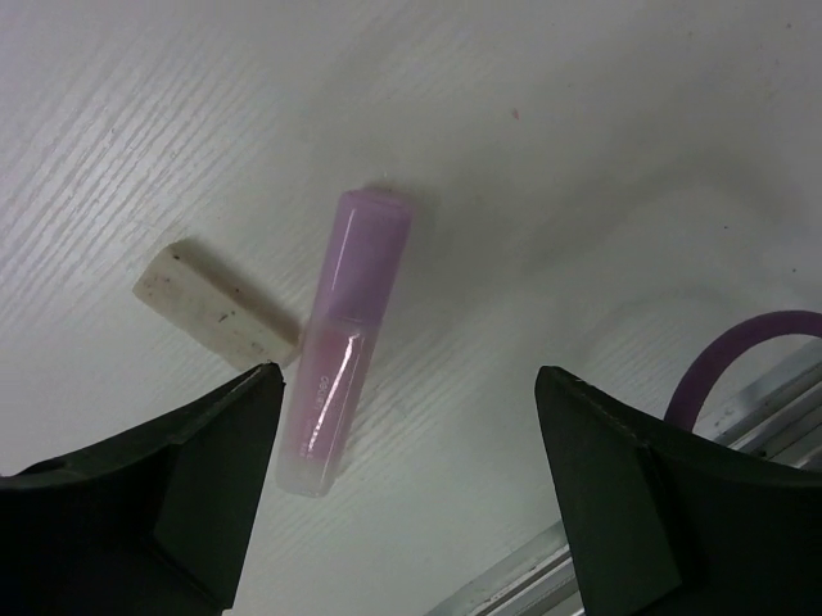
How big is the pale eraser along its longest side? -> About 5.7 cm
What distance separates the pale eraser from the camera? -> About 16.5 cm
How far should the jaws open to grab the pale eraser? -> About 2.7 cm
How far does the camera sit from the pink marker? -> About 17.1 cm
